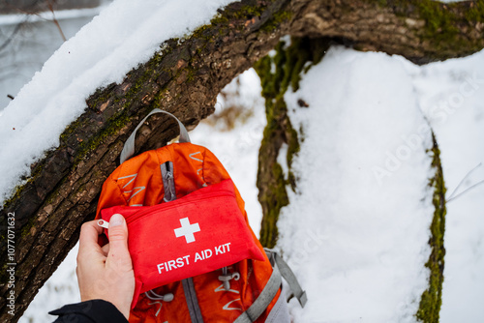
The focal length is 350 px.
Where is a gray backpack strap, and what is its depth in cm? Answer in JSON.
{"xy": [133, 135], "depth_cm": 47.2}
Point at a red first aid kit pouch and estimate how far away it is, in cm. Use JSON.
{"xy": [186, 237], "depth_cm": 45.0}
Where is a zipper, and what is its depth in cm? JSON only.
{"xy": [175, 205], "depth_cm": 45.8}
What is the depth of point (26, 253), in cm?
45.1
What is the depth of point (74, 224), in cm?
47.8
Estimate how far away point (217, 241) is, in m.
0.46
